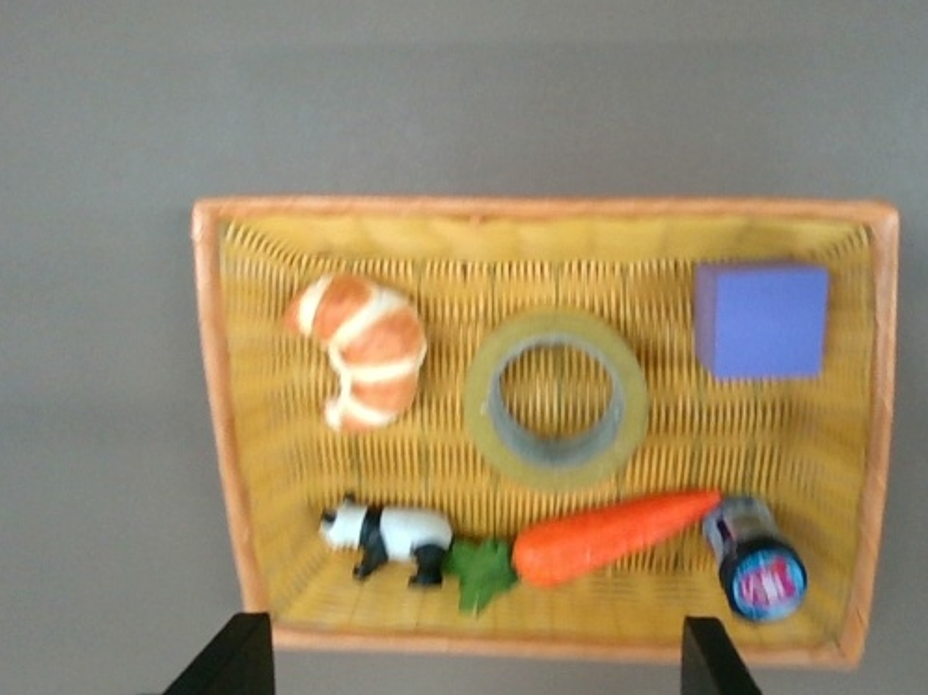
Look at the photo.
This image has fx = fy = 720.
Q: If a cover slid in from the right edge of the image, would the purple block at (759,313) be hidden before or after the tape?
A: before
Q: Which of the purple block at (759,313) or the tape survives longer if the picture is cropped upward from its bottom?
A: the purple block
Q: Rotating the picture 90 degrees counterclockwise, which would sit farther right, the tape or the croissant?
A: the tape
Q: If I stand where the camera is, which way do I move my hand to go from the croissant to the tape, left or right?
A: right
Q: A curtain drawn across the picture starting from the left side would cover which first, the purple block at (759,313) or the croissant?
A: the croissant
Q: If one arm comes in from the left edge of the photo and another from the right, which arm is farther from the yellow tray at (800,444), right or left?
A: left
